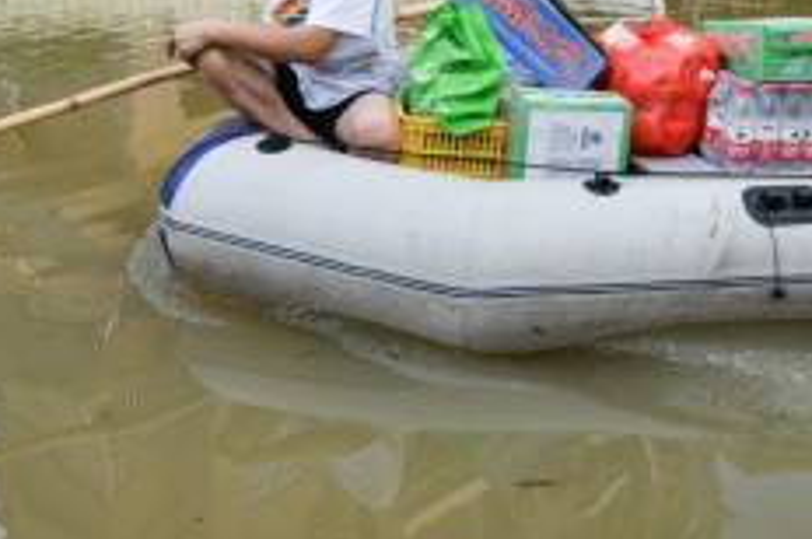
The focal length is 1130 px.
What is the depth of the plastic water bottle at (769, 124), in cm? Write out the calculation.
Edge pixels: (769, 86), (771, 164)
Actual span: about 28.8 cm
Span in pixels = sqrt((771 - 769)^2 + (164 - 86)^2) = 78 px
Depth = focal length * actual span / span in pixels = 1130 * 28.8 / 78 = 417.2 cm
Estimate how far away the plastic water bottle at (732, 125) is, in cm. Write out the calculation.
Edge pixels: (731, 74), (727, 166)
Actual span: about 33.8 cm
Span in pixels = sqrt((731 - 727)^2 + (166 - 74)^2) = 92 px
Depth = focal length * actual span / span in pixels = 1130 * 33.8 / 92 = 415.2 cm
